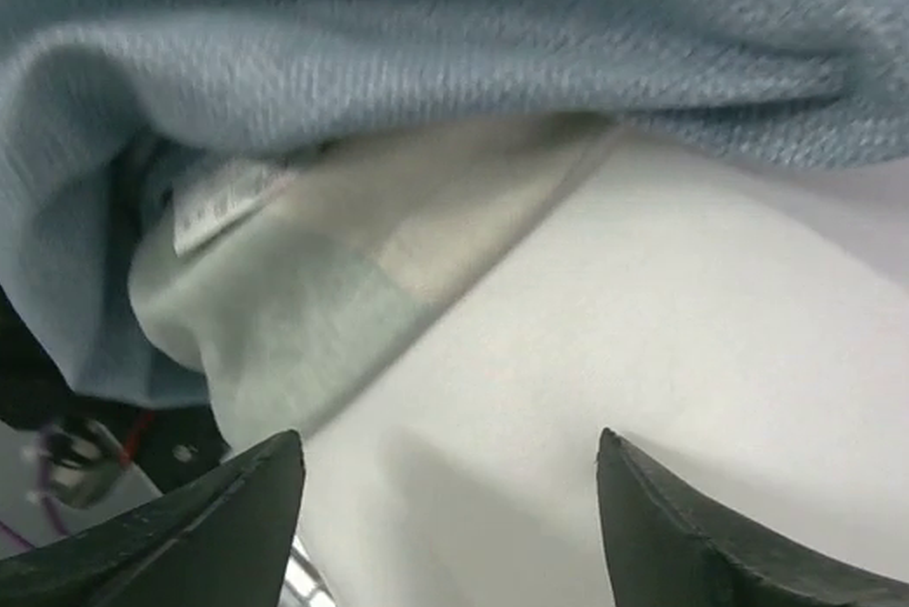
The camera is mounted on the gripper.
[request] The cloth near (49, 56): still ahead of the fingertips after they advance 3.6 cm in the direction they face?
(A) No (B) Yes
[reply] (B) Yes
[request] The cloth near (49, 56) on the left side of the tool?
(A) No (B) Yes
[reply] (B) Yes
